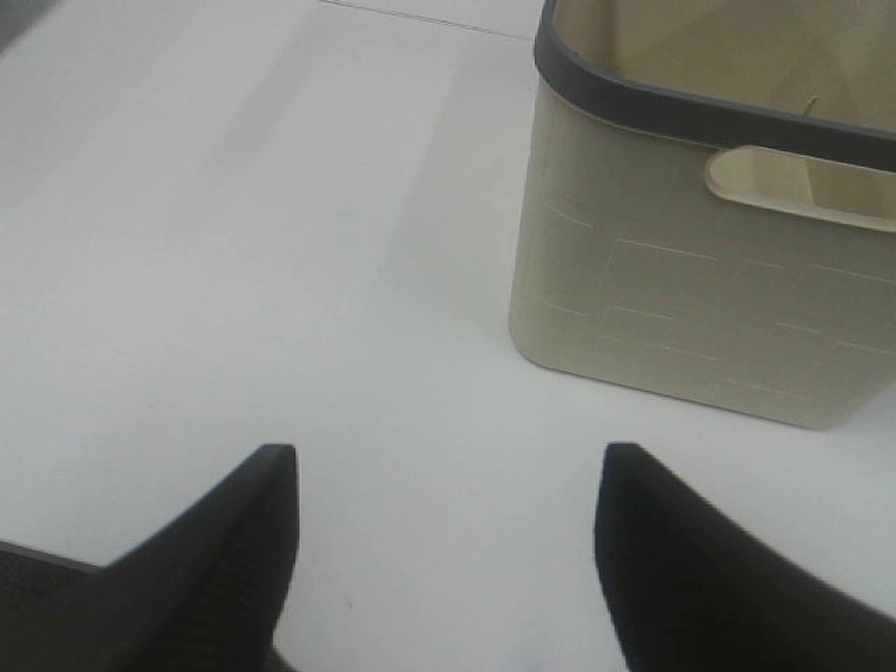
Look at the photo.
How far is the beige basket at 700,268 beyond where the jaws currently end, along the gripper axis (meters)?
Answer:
0.199
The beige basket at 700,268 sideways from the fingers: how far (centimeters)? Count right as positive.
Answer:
+11.7
